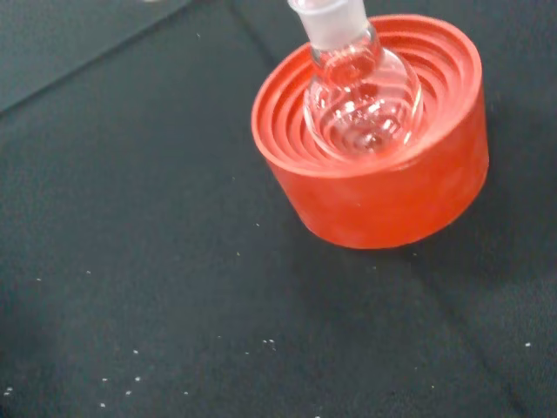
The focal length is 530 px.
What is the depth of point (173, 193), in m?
0.294
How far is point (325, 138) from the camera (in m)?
0.221
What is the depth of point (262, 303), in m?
0.231
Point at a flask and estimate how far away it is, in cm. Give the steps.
Position in the image: (362, 97)
Endpoints: (310, 81), (410, 67)
Span in the image = √((410 − 310)² + (81 − 67)²) = 101 px
Real span ≈ 4.1 cm
Distance = focal length × real span / span in the image = 530 × 4.1 / 101 = 21.5 cm
